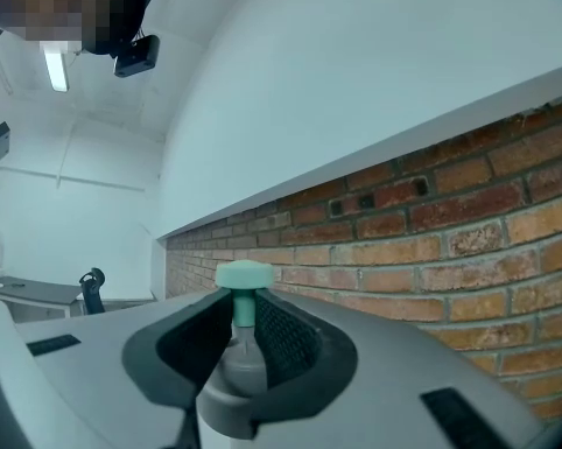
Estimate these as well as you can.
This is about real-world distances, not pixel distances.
Measure the straight-line distance from pixel (132, 237) to pixel (357, 208). Tell me briefly.
Answer: About 247.3 centimetres.
Estimate the camera's range to pixel (131, 240). Tell me briefly.
Answer: Estimated at 174.9 centimetres.
does pixel (357, 208) exceed 20 centimetres in distance from the camera
(Y/N)
Answer: Y
Let me know the depth of pixel (404, 162). Tell me briefly.
Answer: The depth is 32.6 centimetres.
How far is pixel (404, 162) from pixel (131, 240)? Tell me briefly.
Answer: They're about 259.3 centimetres apart.
Depth order question: does pixel (362, 168) come after pixel (132, 237) going away from the camera? (Y/N)
Answer: N
How far off is pixel (245, 40) from whoever took this picture? Tell me briefly.
Answer: Its depth is about 53.8 centimetres.
